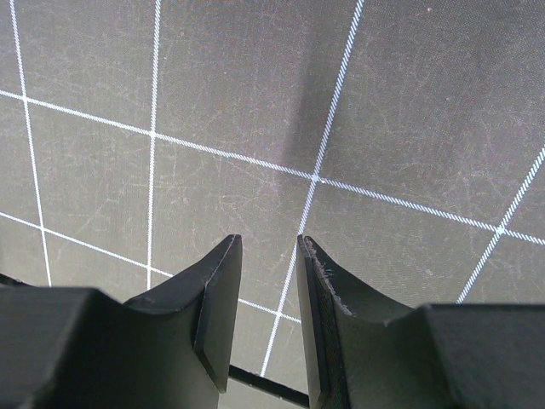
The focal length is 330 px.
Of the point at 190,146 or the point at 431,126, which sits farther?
the point at 190,146

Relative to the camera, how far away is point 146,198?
0.24m

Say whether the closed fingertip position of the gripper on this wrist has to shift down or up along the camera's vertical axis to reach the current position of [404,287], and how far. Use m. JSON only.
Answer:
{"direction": "down", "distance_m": 0.034}

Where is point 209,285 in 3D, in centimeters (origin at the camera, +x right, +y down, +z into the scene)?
(-1.6, 2.1, 8.6)

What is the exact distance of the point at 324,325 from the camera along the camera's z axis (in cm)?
7.7

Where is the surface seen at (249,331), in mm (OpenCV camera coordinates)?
(-19, 99, 259)

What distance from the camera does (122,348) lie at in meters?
0.04

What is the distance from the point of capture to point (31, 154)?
0.830 feet

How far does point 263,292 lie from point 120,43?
18.6 centimetres

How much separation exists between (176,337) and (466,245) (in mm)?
182

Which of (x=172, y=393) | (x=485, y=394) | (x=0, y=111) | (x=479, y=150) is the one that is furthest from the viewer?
(x=0, y=111)

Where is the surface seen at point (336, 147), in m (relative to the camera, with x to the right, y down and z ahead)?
(0.035, -0.031, 0.186)

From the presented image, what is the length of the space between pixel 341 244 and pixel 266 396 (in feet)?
0.53

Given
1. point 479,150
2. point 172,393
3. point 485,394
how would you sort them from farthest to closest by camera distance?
point 479,150 > point 172,393 > point 485,394

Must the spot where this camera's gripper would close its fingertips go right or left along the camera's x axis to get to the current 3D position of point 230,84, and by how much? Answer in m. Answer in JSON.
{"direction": "left", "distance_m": 0.022}

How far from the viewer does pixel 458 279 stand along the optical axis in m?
0.20

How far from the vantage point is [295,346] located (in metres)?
0.25

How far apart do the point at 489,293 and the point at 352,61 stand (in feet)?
0.50

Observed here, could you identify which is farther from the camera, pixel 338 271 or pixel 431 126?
pixel 431 126

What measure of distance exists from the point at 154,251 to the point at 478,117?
0.23 m

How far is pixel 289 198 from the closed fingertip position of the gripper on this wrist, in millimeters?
62

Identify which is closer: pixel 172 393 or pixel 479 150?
pixel 172 393

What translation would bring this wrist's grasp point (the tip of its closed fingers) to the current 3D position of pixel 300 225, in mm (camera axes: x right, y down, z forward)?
(19, -5, 62)

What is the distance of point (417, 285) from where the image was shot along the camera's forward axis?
20.4cm

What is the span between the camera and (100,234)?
265 mm

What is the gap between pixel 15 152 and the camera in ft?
0.84

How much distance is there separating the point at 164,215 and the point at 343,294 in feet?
0.60
